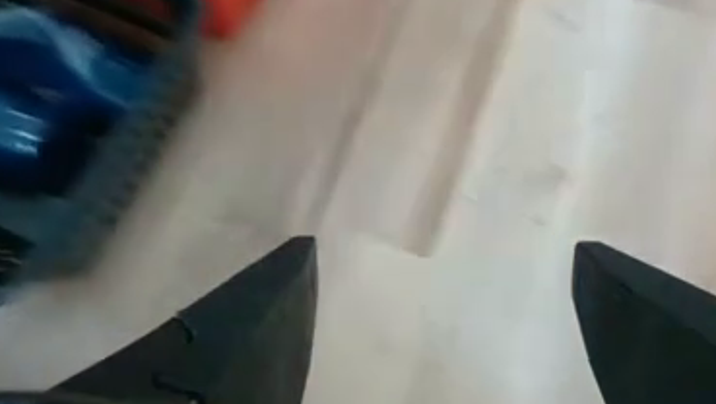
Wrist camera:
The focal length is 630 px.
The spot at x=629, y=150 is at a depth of 23.6 centimeters.
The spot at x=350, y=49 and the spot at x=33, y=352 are 16.1 centimeters apart.
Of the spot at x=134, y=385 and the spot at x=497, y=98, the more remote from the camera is the spot at x=497, y=98.
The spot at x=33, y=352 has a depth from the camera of 22.8 centimeters.
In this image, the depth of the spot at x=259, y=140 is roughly 24.6 centimeters.
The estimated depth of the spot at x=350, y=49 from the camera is 25.5 centimeters.
